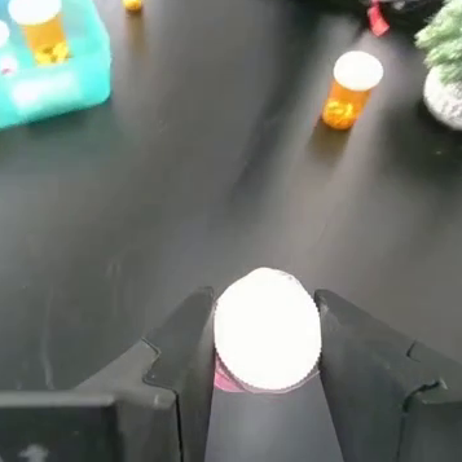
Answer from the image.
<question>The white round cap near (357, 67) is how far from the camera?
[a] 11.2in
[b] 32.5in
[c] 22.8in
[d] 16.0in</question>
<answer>d</answer>
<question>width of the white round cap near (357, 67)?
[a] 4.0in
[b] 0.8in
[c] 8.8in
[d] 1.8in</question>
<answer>d</answer>
